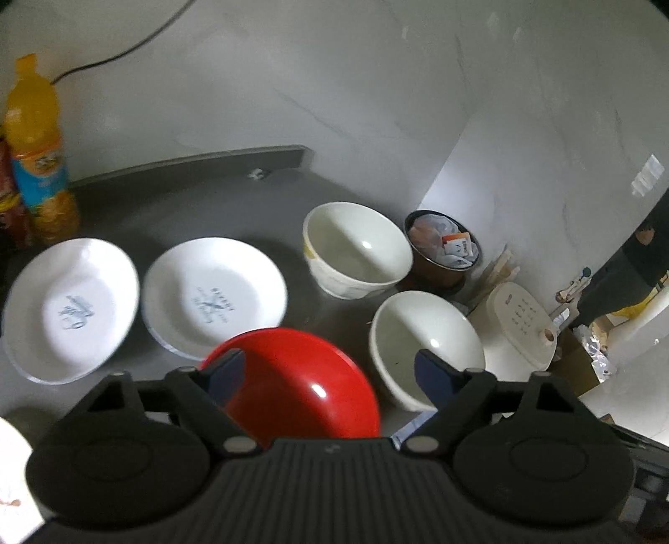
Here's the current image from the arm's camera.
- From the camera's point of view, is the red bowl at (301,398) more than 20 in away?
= Nope.
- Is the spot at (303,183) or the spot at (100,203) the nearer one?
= spot at (100,203)
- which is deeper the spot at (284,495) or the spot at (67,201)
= spot at (67,201)
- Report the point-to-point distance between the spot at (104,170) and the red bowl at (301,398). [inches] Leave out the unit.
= 17.5
